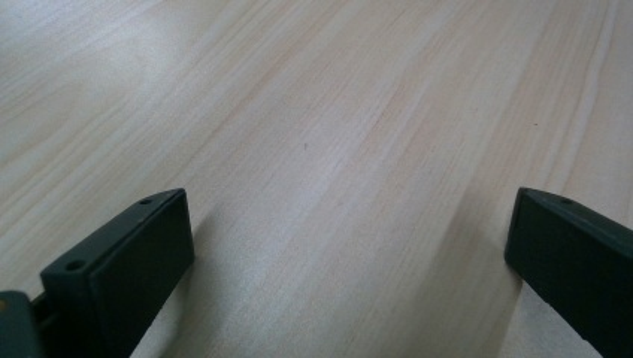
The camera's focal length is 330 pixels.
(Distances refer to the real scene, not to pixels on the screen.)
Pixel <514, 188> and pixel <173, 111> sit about 12.6 cm from each other.
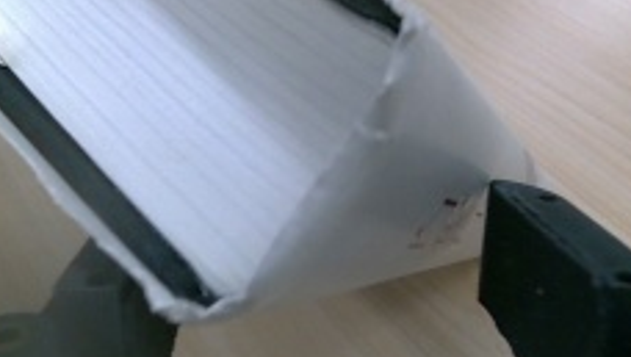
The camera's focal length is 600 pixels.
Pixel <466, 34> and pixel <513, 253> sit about 27.5 cm from each other.
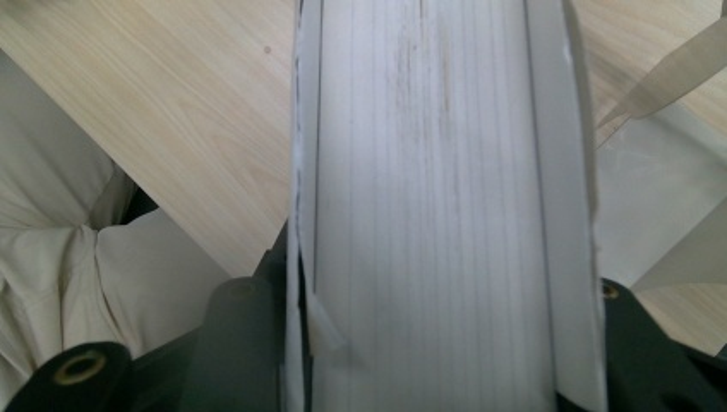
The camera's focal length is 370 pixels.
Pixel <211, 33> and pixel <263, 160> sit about 11.8 cm from each other.
